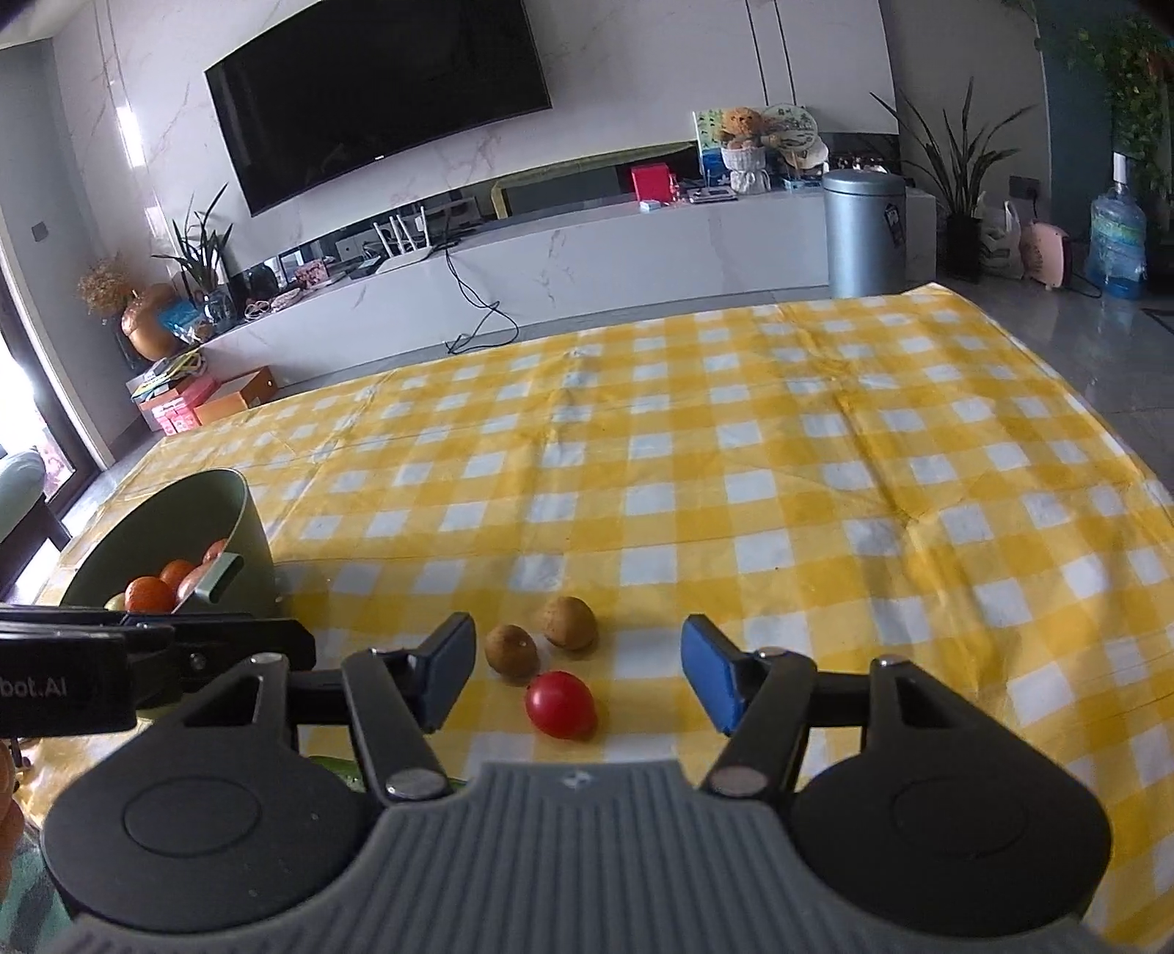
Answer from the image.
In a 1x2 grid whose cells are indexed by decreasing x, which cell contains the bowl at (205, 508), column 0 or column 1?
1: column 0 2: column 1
2
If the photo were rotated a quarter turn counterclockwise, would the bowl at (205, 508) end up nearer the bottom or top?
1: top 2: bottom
2
